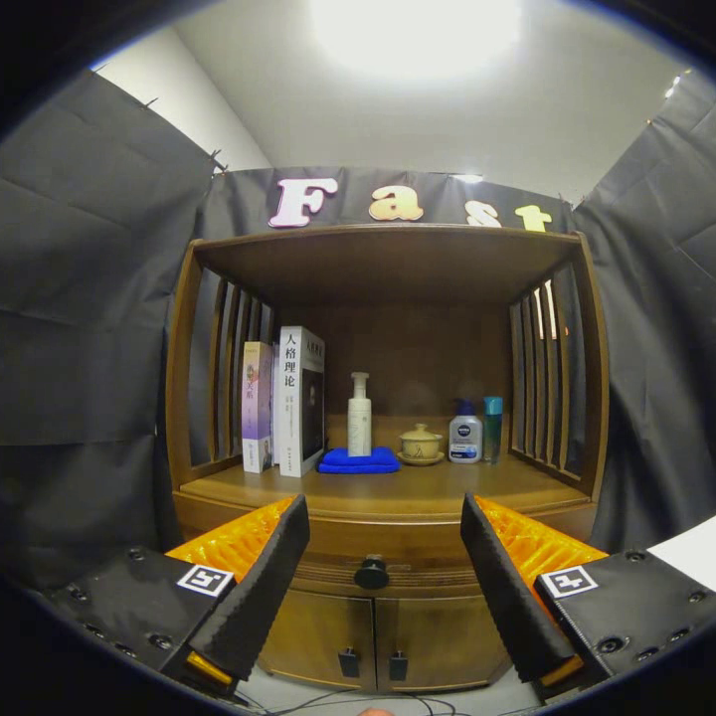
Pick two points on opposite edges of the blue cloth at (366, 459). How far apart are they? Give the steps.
True size ≈ 12.4 cm
Edge pixels: (321, 461), (396, 459)
Size in pixels = √((396 - 321)² + (461 - 459)²) = 75 px
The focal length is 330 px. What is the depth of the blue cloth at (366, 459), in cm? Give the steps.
Distance = focal length × true size / size in pixels = 330 × 12.4 / 75 = 54.6 cm
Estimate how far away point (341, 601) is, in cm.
29.8
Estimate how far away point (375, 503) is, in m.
0.370
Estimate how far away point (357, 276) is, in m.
0.526
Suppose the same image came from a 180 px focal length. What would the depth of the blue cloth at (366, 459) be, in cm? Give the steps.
Distance = focal length × true size / size in pixels = 180 × 12.4 / 75 = 29.8 cm
